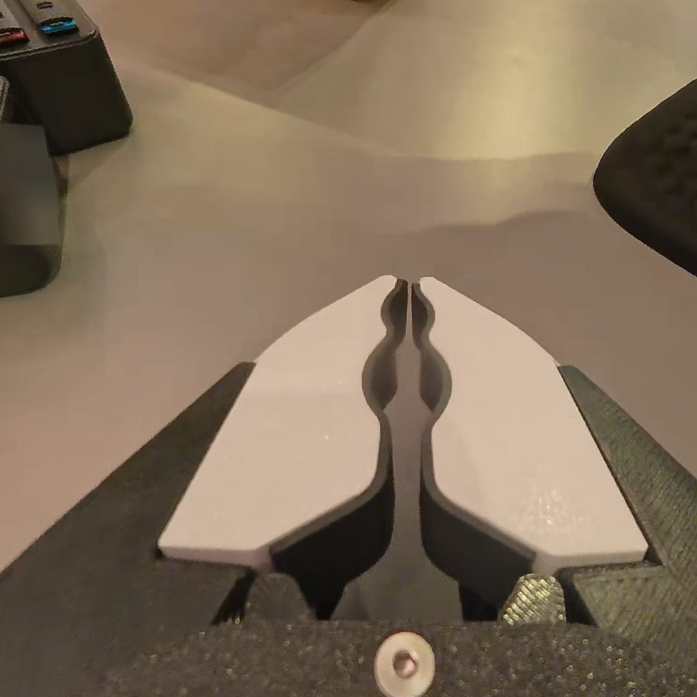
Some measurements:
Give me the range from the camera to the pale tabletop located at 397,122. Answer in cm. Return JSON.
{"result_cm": 27.7}

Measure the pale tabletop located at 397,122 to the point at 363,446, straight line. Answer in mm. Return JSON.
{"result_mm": 247}

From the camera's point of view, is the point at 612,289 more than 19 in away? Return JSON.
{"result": false}

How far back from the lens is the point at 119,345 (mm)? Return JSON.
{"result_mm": 200}

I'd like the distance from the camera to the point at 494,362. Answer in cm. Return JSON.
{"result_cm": 9.4}

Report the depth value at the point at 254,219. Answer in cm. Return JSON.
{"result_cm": 23.6}

